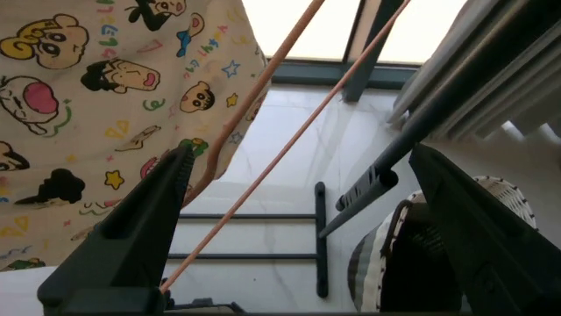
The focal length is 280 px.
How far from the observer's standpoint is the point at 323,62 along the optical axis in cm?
138.8

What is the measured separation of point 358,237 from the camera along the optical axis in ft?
3.972

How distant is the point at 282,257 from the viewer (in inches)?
46.21

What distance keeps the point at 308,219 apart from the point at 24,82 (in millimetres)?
1101

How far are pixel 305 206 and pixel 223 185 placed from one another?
14.47 inches

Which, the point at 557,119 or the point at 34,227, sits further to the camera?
the point at 557,119

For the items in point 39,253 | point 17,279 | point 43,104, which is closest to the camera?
point 43,104

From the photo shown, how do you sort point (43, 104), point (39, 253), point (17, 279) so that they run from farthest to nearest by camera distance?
point (17, 279)
point (39, 253)
point (43, 104)

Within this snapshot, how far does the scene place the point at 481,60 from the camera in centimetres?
20.8

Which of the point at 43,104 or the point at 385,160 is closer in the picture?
the point at 43,104

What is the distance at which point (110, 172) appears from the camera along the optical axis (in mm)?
357

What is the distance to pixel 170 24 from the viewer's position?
0.920ft

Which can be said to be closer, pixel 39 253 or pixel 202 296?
pixel 39 253

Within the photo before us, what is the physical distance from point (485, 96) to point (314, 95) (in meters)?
0.711

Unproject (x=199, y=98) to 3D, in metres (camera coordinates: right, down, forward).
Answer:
(-0.118, -0.089, 0.420)

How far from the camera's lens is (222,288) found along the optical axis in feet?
3.731

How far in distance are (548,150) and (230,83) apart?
1.657 metres

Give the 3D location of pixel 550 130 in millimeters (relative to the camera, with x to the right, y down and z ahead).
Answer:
(1360, -141, 1391)

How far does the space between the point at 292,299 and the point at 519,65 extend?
122.4 centimetres

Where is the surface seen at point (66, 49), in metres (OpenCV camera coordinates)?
(-0.174, -0.089, 0.227)

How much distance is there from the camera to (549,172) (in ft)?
4.325

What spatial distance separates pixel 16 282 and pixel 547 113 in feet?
7.616

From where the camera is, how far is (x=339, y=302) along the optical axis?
3.758ft
